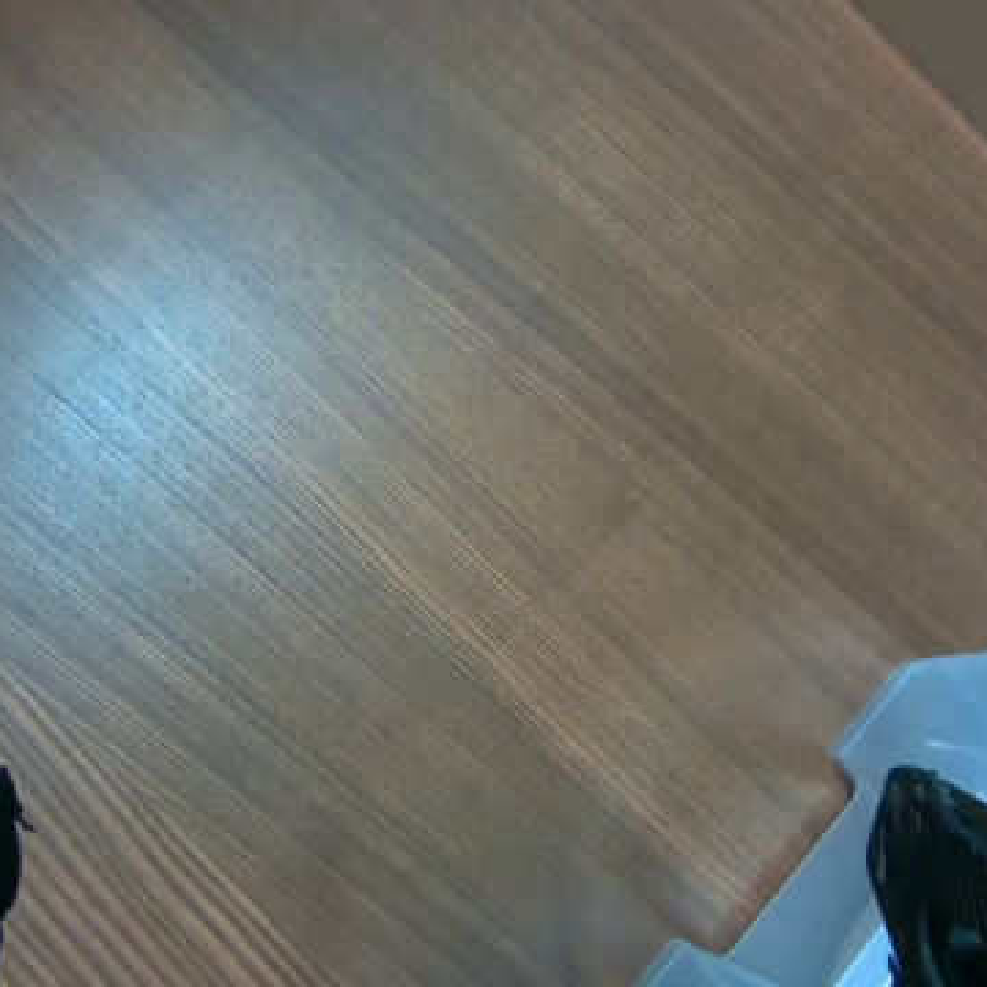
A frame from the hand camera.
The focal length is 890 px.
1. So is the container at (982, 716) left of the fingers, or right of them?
Right, as far as I can tell.
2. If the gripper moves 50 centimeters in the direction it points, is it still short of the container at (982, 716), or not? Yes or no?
no
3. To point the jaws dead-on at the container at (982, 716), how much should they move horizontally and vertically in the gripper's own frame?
It's 22.0 centimeters right and 17.1 centimeters down.
